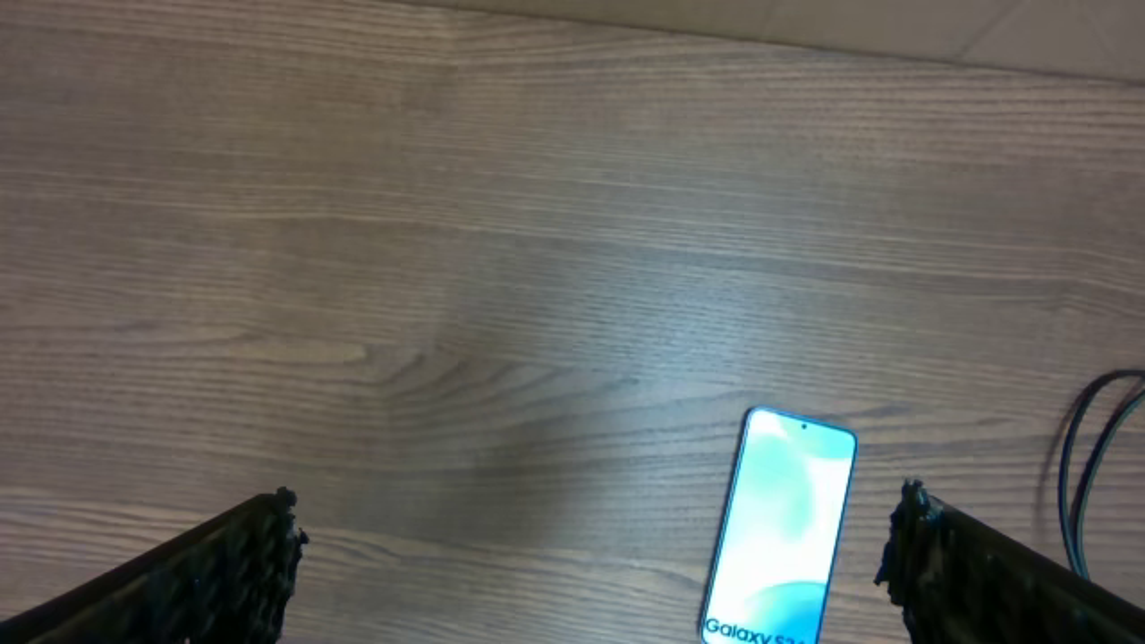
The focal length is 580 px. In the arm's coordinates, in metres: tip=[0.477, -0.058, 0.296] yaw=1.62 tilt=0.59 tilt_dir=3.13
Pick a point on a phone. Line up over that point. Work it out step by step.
Phone: pixel (777, 548)
Going straight down, the gripper lands at: (555, 430)
Gap right in the picture ~ 0.145 m
Gap up in the picture ~ -0.075 m
Picture right, in the arm's axes = (cos(yaw), sin(yaw)) = (cos(1.62), sin(1.62)) = (-0.049, 0.999)
Picture up, in the arm's axes = (-sin(yaw), cos(yaw)) = (-0.999, -0.049)
Move = gap right * picture right + gap up * picture up = 0.145 * (-0.049, 0.999) + (-0.075) * (-0.999, -0.049) = (0.068, 0.149) m
Goal = tip + move = (0.477, -0.058) + (0.068, 0.149) = (0.545, 0.091) m
Distance to move = sqrt(0.068**2 + 0.149**2) = 0.164 m
Lined up before moving (within 0.02 m)? 0.164 >= 0.02, so no
